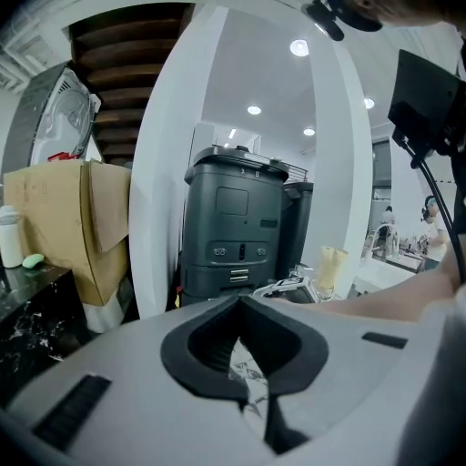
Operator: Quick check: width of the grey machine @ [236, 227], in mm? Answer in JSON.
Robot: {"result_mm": 517}
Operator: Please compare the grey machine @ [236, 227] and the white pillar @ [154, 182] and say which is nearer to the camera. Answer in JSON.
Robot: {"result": "white pillar"}
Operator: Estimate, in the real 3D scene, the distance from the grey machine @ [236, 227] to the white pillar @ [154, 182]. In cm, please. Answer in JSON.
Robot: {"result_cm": 40.3}
